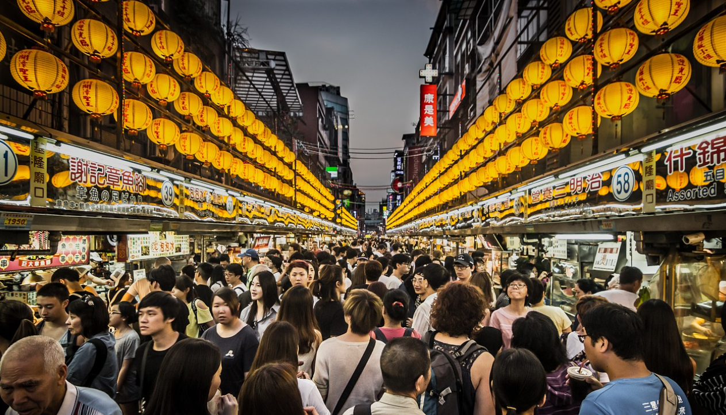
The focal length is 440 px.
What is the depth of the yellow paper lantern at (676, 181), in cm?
589.5
